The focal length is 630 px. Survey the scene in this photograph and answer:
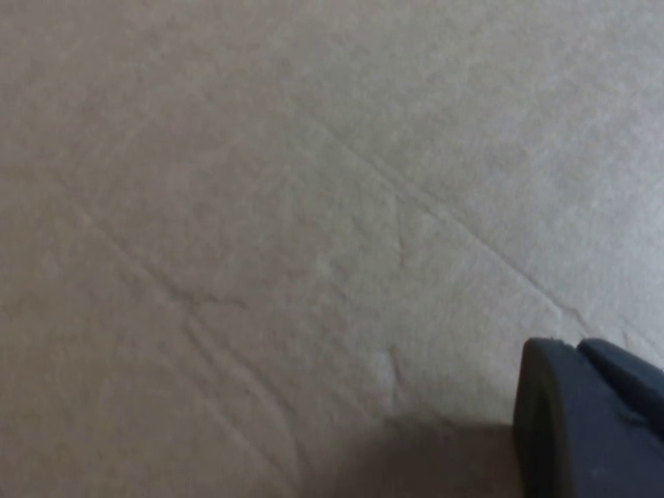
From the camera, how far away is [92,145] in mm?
97

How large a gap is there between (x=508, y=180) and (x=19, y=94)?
0.263 ft

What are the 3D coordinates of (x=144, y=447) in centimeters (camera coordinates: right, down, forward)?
(-2.3, 2.3, 7.6)

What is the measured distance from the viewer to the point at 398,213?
0.327ft

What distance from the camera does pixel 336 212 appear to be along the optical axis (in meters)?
0.098

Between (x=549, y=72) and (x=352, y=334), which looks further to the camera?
(x=549, y=72)

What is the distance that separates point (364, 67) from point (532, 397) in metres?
0.064

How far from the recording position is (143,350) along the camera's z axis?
0.269 ft

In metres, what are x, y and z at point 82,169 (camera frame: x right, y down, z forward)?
(-0.037, -0.013, 0.094)

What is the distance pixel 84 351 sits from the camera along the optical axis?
0.081 meters

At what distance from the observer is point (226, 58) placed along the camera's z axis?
11.0 centimetres

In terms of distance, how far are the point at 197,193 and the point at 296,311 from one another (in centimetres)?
2.4

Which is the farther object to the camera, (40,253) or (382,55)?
(382,55)

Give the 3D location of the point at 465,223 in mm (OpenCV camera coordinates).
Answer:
(21, -5, 101)

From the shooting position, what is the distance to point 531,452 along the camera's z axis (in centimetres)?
8.3

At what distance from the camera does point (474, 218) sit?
10.2 centimetres

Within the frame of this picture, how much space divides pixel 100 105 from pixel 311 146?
0.112 feet

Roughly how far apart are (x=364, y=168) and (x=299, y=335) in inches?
1.25

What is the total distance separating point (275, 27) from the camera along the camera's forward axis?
11.6 cm

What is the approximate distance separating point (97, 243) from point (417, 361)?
0.156 feet
